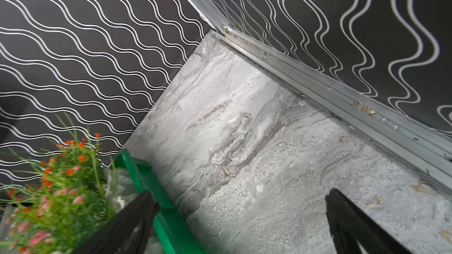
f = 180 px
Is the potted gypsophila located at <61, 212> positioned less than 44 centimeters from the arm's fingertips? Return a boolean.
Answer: true
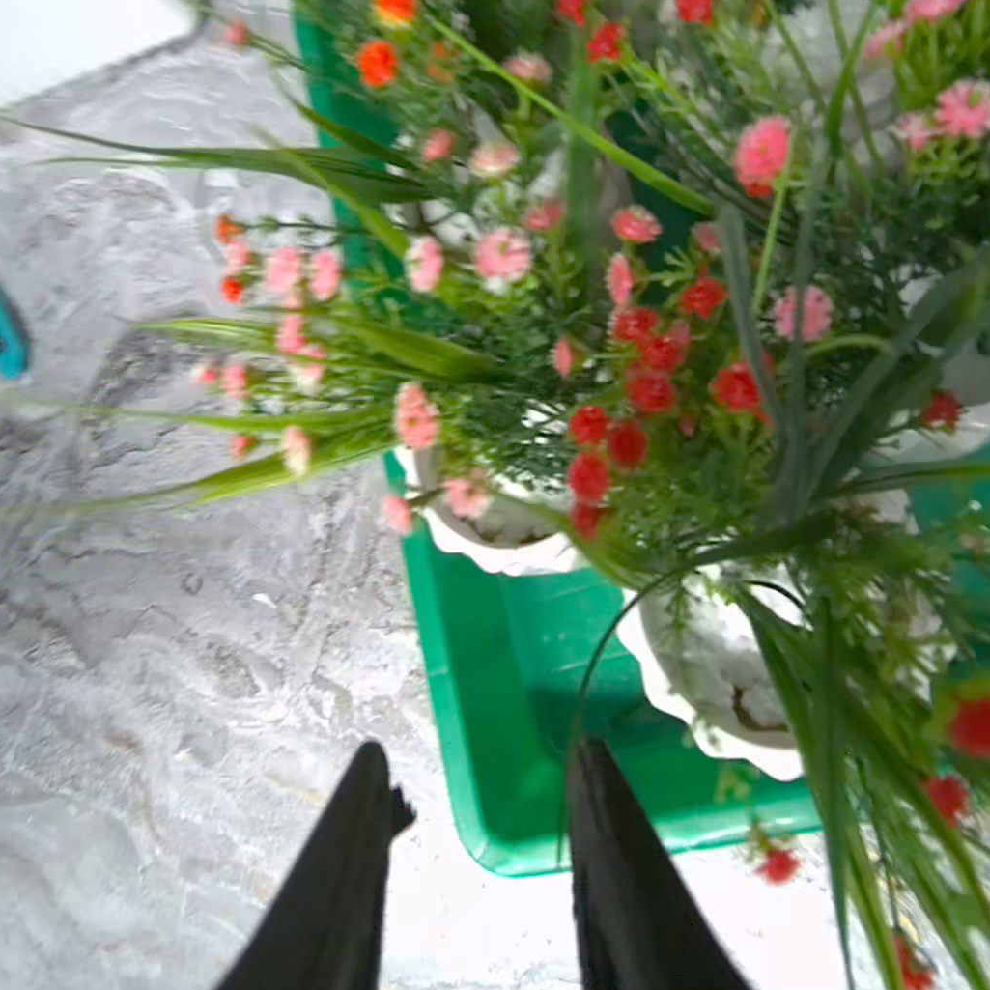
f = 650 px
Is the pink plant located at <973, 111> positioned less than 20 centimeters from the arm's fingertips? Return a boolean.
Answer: true
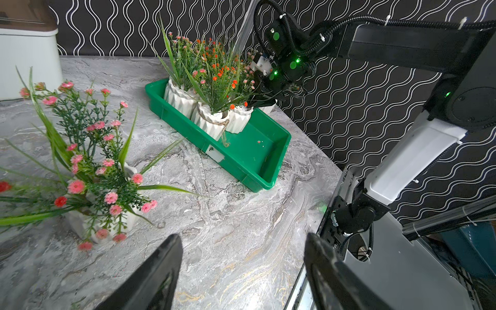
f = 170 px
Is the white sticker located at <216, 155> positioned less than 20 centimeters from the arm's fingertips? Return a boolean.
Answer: false
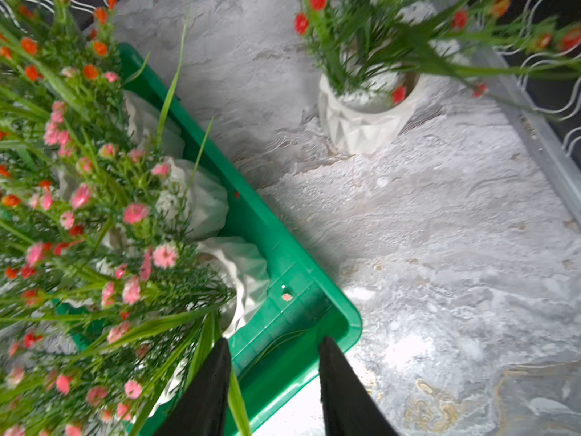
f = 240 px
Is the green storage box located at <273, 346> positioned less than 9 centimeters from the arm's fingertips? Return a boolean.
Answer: false
